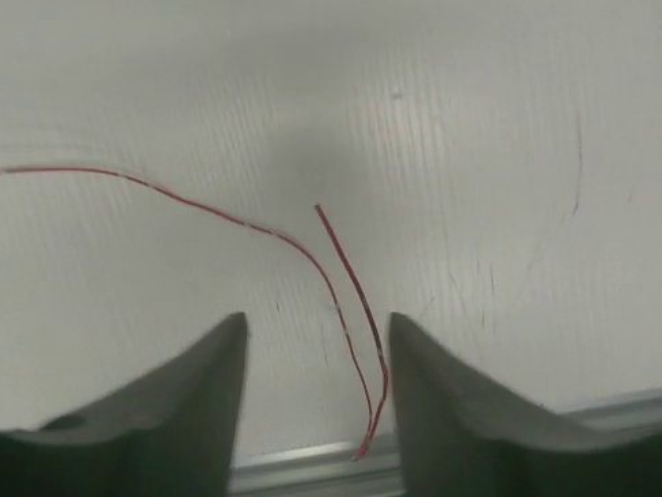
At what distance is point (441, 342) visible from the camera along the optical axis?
0.286 m

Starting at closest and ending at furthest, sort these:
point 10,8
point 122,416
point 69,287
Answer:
1. point 122,416
2. point 10,8
3. point 69,287

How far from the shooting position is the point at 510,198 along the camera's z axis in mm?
269

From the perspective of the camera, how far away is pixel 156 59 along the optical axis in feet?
0.822

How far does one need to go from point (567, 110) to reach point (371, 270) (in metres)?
0.123

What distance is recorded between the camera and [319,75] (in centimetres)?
25.4

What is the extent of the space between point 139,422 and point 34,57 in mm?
241

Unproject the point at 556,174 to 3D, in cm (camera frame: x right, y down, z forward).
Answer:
(11.3, -3.7, 26.7)

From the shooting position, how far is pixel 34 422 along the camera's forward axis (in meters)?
0.293

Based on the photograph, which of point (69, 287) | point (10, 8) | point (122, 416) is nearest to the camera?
point (122, 416)

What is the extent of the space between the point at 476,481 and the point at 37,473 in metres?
0.050

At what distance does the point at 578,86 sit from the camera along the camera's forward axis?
0.844 ft

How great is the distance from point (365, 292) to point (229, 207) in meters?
0.083

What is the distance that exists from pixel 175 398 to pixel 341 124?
19.7 centimetres

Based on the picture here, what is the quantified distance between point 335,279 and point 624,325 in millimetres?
158

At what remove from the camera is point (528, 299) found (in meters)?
0.282

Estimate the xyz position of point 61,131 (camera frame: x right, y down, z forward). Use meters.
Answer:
(-0.132, -0.057, 0.257)

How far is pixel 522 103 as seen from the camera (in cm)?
25.8

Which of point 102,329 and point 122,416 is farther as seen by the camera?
point 102,329

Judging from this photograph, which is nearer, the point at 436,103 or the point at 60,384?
the point at 436,103

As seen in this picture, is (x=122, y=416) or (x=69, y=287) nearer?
(x=122, y=416)

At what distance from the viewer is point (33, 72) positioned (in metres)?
0.251

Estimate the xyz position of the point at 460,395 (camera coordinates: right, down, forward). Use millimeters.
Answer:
(21, 24, 87)
